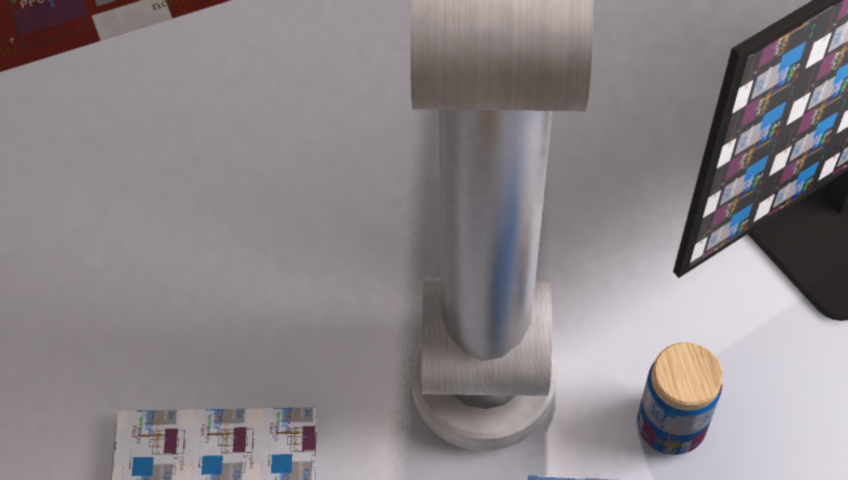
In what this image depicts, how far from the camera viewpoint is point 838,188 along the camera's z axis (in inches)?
56.96

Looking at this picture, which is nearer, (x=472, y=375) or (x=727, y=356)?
(x=472, y=375)

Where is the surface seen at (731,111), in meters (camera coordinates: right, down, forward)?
(0.221, -0.092, 1.091)

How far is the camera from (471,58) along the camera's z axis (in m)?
0.905

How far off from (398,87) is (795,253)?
432 mm

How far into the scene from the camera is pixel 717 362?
1.282 meters

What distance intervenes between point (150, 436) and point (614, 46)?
62.6 cm

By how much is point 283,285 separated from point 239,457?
0.184m

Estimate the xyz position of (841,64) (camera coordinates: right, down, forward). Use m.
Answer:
(0.315, -0.133, 1.149)

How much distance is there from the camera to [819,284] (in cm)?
143.2

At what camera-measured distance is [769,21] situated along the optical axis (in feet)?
5.253

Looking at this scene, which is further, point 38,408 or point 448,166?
point 38,408

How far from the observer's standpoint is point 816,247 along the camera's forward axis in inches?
57.17

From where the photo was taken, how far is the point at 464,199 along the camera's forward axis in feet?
3.469

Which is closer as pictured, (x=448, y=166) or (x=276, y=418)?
(x=448, y=166)

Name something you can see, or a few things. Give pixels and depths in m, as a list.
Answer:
- jar (679,398): 1.266 m

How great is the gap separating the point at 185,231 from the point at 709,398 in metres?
0.536

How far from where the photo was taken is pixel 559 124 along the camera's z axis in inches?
60.61
